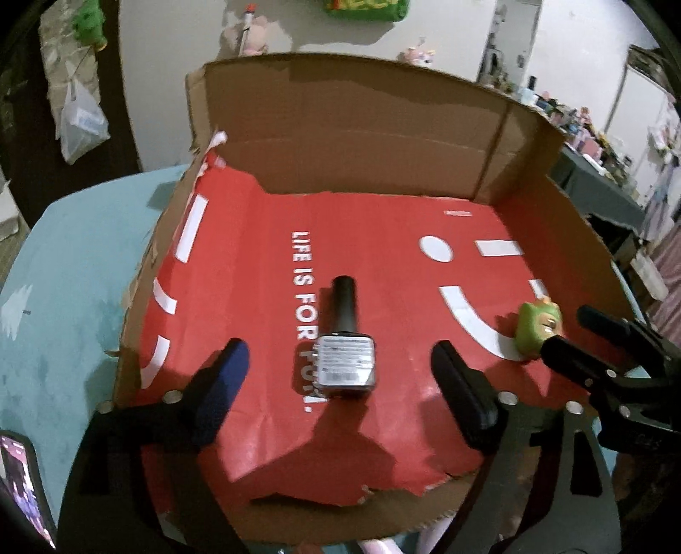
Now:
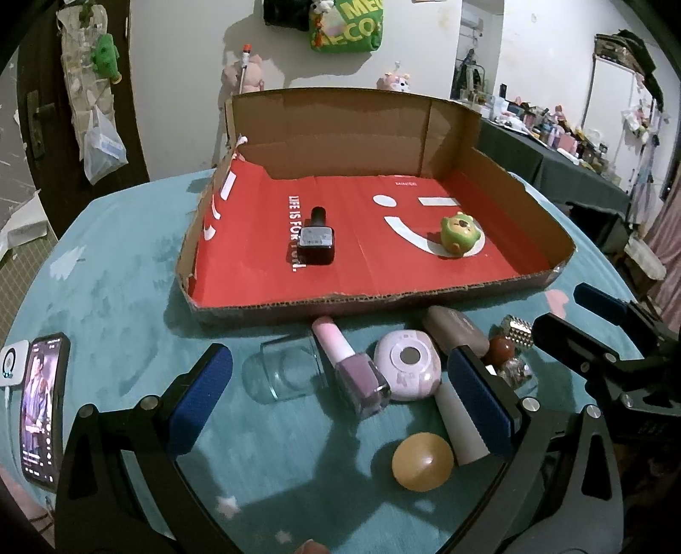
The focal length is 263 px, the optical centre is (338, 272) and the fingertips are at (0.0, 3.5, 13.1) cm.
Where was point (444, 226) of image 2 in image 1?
[528, 324]
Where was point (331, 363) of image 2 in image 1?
out of view
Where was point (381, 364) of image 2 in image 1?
out of view
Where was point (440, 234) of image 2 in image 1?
[516, 324]
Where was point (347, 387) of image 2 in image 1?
out of view
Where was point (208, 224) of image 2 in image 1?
[154, 331]
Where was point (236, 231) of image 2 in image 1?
[205, 325]
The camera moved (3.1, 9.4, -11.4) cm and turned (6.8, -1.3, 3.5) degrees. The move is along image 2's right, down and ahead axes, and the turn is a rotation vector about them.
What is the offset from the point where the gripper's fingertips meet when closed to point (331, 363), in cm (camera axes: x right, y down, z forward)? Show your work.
Match in image 1: out of view, so can't triangulate
Depth by eye ≈ 16.8 cm
Right of the camera ≈ -0.4 cm
Down from the camera ≈ 6.1 cm
Offset = (right, down, depth) − fingertips = (-0.4, 6.1, 16.8) − (0.0, 3.5, 13.1) = (-0.4, 2.6, 3.7) cm
Is that point where the fingertips would close? no
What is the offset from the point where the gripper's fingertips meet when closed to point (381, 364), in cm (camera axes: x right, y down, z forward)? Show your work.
Match in image 1: out of view, so can't triangulate
Depth by eye ≈ 16.0 cm
Right of the camera ≈ 2.8 cm
Down from the camera ≈ 5.9 cm
Offset = (right, down, depth) − fingertips = (2.8, 5.9, 16.0) − (0.0, 3.5, 13.1) = (2.8, 2.4, 2.9) cm
Is that point where the fingertips would close? no
